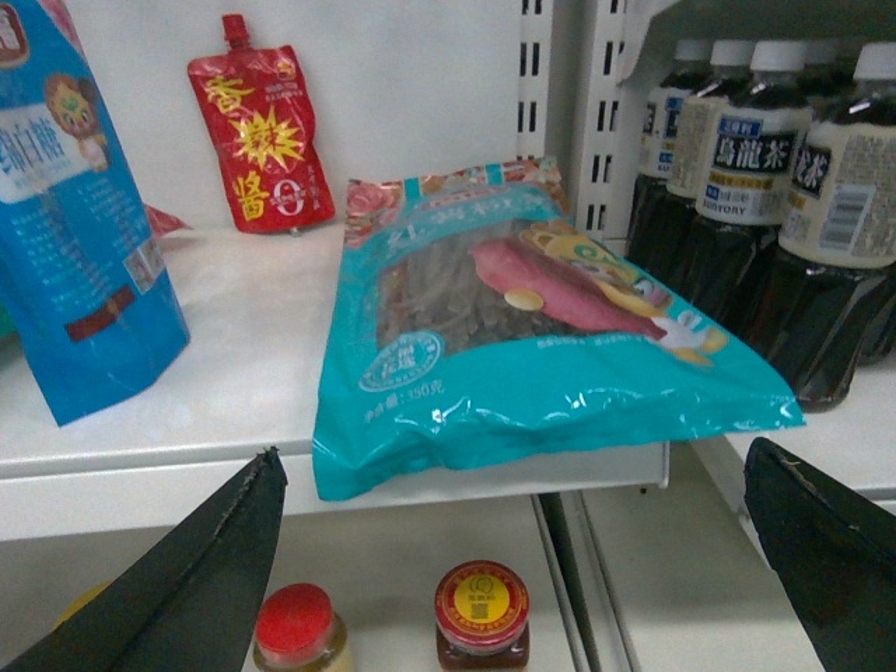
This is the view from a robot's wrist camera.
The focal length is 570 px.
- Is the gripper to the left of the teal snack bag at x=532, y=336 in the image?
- yes
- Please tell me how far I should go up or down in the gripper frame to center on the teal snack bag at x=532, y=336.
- down by 5 centimeters
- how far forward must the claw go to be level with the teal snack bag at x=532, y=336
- approx. 15 centimeters
